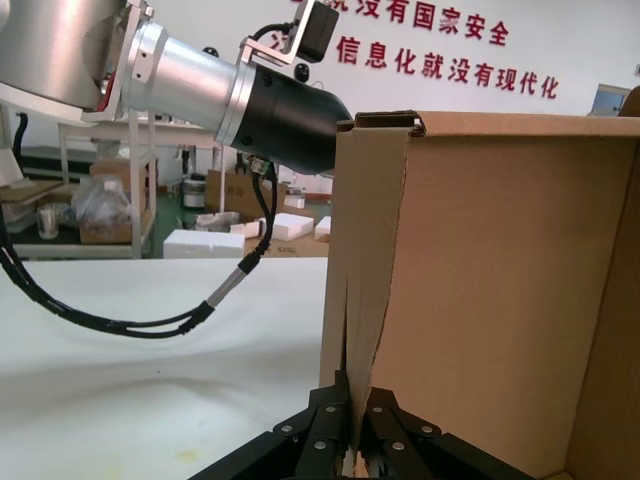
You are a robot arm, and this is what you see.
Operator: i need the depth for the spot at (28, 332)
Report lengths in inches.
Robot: 18.7 in
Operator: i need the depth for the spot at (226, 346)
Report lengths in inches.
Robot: 18.7 in
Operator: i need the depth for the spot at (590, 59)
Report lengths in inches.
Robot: 207.3 in
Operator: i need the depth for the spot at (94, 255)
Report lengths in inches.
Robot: 63.1 in
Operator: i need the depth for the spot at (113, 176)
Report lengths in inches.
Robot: 68.5 in
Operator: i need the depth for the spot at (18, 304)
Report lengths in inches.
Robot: 21.1 in
